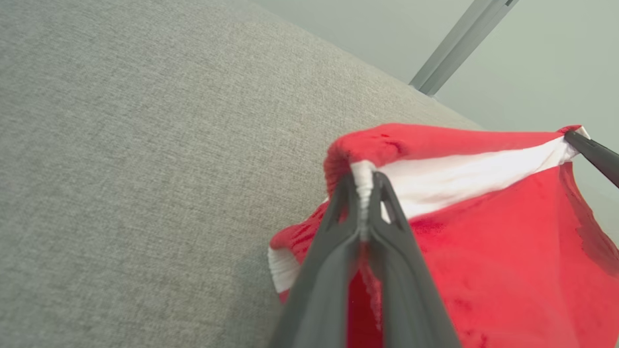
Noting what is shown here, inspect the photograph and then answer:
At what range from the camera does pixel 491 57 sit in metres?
0.624

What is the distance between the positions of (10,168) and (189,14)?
0.529ft

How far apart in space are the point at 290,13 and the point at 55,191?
561 mm

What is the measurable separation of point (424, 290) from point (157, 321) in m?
0.098

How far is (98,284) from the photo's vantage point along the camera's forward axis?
4.69 inches

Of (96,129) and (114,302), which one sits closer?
(114,302)

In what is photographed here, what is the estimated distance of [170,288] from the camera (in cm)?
12.7

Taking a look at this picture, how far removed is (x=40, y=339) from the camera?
0.105 metres

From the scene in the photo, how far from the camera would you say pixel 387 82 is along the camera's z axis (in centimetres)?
32.9

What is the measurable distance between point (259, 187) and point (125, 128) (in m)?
0.066

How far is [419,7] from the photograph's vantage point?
56.4 centimetres

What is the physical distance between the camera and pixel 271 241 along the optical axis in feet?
0.488

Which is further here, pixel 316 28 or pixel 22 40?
pixel 316 28

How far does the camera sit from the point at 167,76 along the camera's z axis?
19.2 centimetres

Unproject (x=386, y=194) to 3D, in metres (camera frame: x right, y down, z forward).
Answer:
(0.023, 0.006, 0.093)

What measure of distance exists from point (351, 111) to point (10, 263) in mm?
202

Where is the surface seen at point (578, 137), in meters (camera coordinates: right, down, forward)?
(0.254, -0.034, 0.269)

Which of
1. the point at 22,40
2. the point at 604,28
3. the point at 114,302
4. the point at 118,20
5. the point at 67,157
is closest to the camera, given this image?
the point at 114,302

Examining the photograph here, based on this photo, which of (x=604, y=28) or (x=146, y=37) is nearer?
(x=146, y=37)

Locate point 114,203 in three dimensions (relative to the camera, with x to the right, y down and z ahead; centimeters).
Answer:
(-7.6, 1.1, 13.7)

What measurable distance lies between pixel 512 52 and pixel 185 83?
677 millimetres

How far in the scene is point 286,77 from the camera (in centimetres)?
24.1

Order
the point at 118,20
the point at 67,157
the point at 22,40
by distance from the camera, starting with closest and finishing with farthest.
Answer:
the point at 67,157 → the point at 22,40 → the point at 118,20
